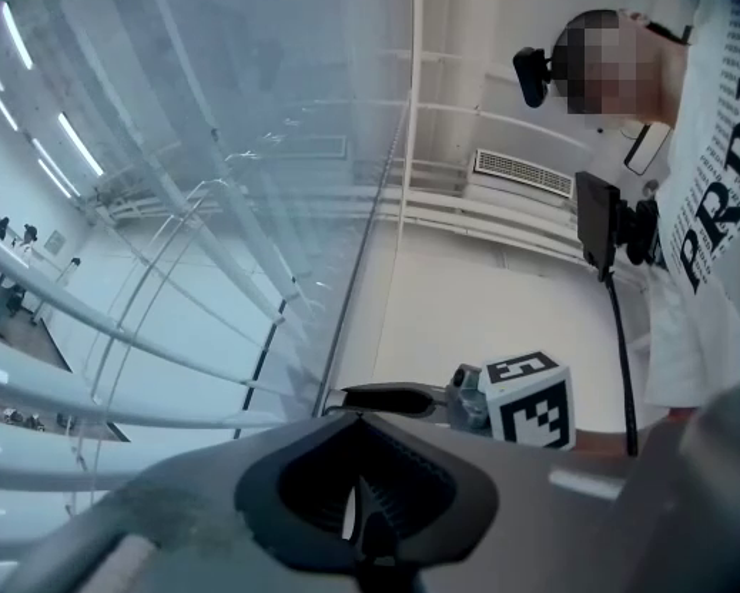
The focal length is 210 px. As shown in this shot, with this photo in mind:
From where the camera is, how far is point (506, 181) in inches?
59.50

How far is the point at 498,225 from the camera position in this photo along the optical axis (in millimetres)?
1737

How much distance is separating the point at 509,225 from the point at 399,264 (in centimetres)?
108.3

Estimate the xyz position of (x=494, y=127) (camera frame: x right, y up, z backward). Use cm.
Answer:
(112.3, 148.6, -149.7)

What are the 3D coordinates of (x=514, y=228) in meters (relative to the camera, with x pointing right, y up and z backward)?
(1.316, 0.614, -1.745)

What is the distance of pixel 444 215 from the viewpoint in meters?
1.731

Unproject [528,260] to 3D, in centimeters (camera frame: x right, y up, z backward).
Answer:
(178.8, 41.0, -215.1)

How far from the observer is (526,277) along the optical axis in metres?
2.020

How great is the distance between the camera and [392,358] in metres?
1.484

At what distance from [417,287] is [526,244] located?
1190mm

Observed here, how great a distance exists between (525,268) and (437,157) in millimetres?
1478

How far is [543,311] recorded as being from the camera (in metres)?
1.824

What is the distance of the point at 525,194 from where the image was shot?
1581 millimetres

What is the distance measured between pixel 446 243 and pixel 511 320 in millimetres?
960

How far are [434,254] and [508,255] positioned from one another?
0.904 m

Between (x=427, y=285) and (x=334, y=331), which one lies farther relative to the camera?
(x=427, y=285)

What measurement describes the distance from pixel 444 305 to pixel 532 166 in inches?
54.98

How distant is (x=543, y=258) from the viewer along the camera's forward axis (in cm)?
220.6

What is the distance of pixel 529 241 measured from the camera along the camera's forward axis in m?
1.788
